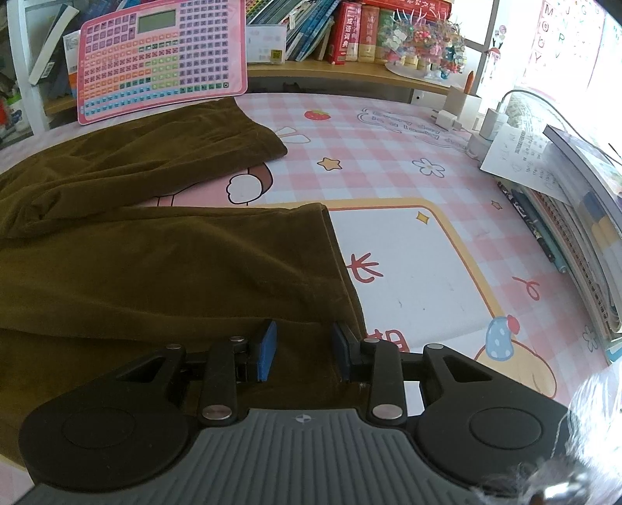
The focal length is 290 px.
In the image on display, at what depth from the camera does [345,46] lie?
0.462 m

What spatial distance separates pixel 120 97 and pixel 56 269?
361 millimetres

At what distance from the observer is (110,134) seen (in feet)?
0.985

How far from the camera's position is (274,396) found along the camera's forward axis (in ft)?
0.418

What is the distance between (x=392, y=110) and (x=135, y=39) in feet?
1.537

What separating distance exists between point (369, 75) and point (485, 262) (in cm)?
42.4

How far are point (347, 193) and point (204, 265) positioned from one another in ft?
0.484

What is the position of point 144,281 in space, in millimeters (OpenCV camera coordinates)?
(-105, 15, 176)

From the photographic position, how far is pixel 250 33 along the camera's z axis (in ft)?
1.307

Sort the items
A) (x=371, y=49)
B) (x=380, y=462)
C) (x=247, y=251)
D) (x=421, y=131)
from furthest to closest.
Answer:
(x=371, y=49) → (x=421, y=131) → (x=247, y=251) → (x=380, y=462)

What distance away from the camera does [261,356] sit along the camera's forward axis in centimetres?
9.4

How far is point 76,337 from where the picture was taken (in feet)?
0.453

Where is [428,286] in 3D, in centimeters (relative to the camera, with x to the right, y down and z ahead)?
(9.5, 2.1, 20.0)

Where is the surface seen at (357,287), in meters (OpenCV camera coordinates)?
(0.039, 0.020, 0.196)

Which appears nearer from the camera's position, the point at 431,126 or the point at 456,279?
the point at 456,279

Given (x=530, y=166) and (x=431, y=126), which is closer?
(x=530, y=166)

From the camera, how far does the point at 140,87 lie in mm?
370

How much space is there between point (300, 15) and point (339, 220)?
46.0cm

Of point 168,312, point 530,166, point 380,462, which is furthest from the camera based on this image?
point 530,166

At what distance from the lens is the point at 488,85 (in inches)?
17.18

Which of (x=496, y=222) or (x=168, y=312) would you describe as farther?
(x=496, y=222)

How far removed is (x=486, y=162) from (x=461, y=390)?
321 mm

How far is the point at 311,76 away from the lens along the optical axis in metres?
0.449
